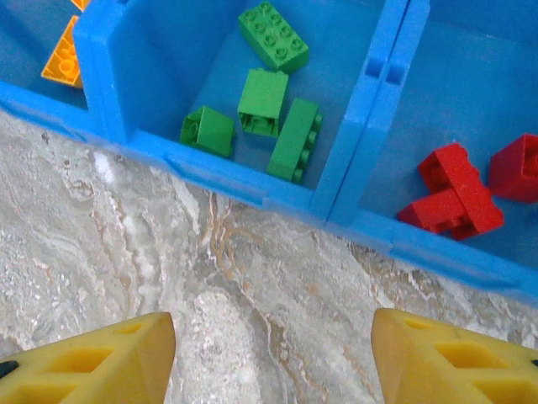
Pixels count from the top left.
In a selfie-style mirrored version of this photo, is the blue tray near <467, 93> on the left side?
yes
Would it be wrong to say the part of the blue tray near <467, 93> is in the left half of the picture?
yes
